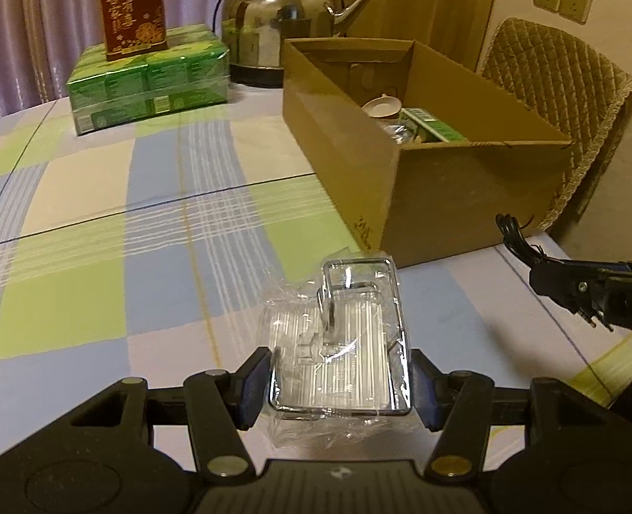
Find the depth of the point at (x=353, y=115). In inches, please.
12.0 in.

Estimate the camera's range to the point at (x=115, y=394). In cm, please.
8.3 cm.

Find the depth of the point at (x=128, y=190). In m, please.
0.412 m.

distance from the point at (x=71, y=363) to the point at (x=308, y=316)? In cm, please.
22.4 cm.

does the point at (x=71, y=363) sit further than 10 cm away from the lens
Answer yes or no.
Yes.

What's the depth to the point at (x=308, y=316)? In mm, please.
161 mm.

